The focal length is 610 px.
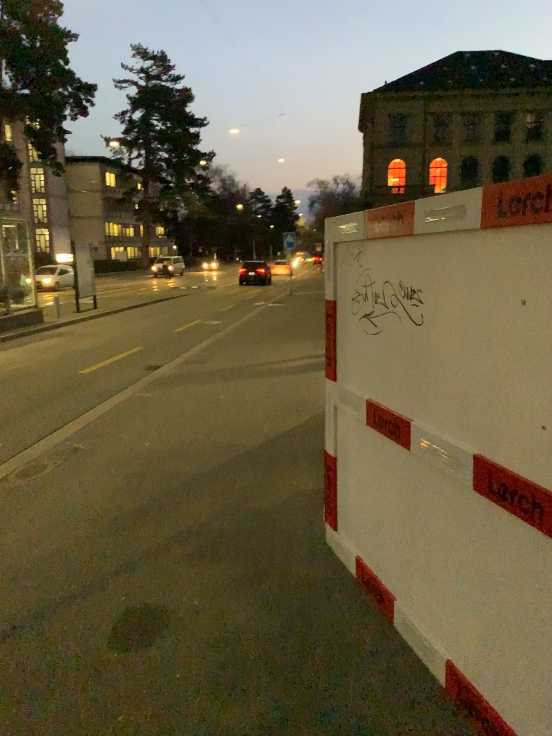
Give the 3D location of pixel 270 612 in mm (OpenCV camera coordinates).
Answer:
(-25, 1364, 3299)

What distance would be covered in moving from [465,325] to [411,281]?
0.47 metres

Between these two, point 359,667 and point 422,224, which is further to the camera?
point 359,667

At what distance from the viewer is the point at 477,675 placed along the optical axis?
2.46 m

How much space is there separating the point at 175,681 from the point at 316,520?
1846 mm

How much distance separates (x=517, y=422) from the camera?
7.01 feet

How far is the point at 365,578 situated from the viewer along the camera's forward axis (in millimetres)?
3463

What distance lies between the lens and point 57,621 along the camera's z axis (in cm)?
325

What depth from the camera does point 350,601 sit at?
3393 millimetres

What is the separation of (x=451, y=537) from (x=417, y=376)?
2.36 ft

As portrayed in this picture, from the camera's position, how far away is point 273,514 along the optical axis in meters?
4.55

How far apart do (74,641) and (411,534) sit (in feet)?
5.80

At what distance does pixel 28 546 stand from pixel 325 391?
2.23m

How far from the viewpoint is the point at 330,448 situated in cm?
400

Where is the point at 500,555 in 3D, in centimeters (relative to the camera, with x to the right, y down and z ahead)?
(83, 72, 225)

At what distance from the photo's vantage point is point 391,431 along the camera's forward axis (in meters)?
3.10

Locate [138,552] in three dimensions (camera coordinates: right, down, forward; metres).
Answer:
(-0.89, 1.25, 3.98)

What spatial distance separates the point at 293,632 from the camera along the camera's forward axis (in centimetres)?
312

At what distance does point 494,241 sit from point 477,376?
518 millimetres
